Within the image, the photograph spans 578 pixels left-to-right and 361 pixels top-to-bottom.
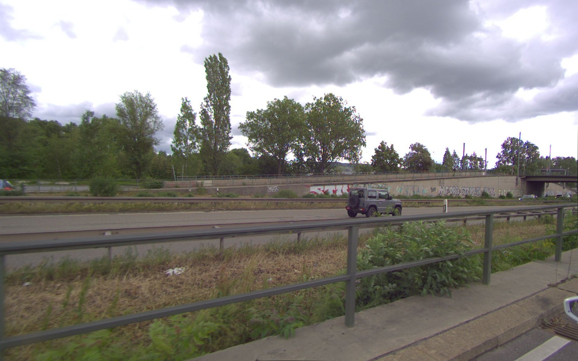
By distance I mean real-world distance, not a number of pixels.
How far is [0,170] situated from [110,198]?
3078 cm

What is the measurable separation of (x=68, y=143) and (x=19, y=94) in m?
9.91

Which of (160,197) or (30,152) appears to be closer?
(160,197)

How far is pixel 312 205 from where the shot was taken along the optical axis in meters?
22.1

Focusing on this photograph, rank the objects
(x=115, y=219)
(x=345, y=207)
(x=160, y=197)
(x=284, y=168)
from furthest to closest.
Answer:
(x=284, y=168) → (x=160, y=197) → (x=345, y=207) → (x=115, y=219)

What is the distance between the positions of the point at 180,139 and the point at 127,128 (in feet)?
35.0

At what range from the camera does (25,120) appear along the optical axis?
3410cm

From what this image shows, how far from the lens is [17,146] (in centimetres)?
3451

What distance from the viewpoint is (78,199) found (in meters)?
14.7

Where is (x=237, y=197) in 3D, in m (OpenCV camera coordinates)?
(-3.49, 0.92, 19.41)

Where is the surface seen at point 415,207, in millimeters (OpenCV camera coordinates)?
(10275, 1993, 24535)

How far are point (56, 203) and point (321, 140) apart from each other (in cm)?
3999

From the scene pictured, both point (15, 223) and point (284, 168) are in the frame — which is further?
point (284, 168)

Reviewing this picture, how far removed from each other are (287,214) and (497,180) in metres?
82.1

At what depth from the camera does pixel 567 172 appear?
3126 inches

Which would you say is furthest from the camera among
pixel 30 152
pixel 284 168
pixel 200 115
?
pixel 284 168

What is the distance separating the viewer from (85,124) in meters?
38.2

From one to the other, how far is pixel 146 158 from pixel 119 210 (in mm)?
29310

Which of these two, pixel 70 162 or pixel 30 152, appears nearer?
pixel 30 152

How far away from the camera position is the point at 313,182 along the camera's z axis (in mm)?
41334

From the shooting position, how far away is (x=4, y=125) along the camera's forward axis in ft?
108

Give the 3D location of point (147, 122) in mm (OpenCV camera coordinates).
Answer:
(-19265, -7711, 39588)

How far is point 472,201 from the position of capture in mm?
35803
